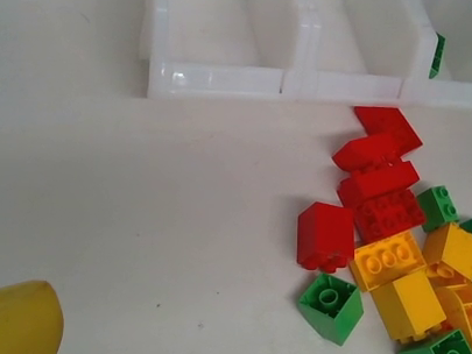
Q: To make the green lego near (330, 303) bump the green brick near (434, 200) by a sideways shove, should the shove go rightward or leftward, as the camera sees it?
[A] leftward [B] rightward
A: B
Q: Would pushing the green brick near (434, 200) toward the gripper mean moving it rightward in the camera's view?
[A] yes [B] no
A: B
Q: If this photo were rotated 90 degrees counterclockwise, would the green lego near (330, 303) end up nearer the top or bottom?
[A] bottom [B] top
A: B
